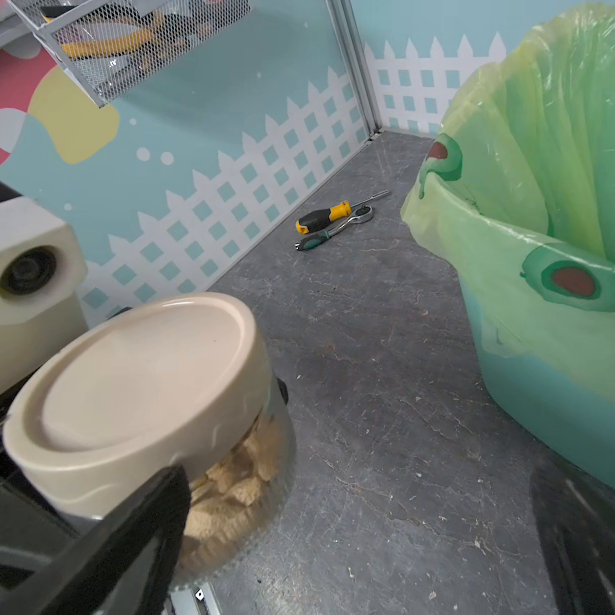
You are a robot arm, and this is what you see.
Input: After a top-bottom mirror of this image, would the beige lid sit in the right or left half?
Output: Left.
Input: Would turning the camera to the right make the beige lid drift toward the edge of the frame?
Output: Yes.
